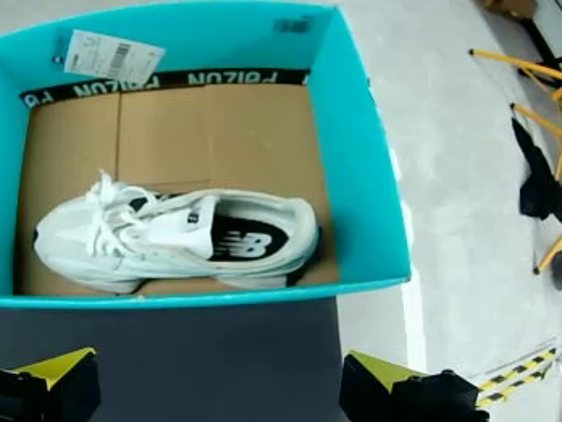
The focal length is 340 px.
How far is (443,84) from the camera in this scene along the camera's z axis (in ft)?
5.223

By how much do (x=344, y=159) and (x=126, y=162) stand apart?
255 mm

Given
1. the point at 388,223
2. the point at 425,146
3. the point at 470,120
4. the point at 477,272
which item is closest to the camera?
the point at 388,223

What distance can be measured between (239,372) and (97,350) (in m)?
0.164

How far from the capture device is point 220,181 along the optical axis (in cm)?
39.8

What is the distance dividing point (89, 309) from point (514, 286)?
1719mm

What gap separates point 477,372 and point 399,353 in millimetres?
455

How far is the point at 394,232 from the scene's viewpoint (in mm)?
265

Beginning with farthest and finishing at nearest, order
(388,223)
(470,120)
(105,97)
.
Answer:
(470,120) > (105,97) > (388,223)

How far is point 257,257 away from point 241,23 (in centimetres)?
24.9

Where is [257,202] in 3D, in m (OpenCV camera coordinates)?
(-0.022, -0.008, 0.321)

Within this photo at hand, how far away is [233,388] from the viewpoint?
33.8 cm

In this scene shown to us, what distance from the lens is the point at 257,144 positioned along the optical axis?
41.9cm

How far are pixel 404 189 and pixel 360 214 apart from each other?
3.694ft

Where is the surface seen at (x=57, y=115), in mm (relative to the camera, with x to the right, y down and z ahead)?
(-296, -137, 381)

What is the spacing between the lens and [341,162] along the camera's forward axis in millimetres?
364

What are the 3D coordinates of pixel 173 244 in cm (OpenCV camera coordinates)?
(-8.6, 2.7, 26.5)

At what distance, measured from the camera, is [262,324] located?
364 millimetres

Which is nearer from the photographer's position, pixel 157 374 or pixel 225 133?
pixel 157 374

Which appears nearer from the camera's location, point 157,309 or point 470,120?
point 157,309

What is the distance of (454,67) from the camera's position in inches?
65.38

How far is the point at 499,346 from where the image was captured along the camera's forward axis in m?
1.257

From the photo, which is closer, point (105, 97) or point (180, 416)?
point (180, 416)
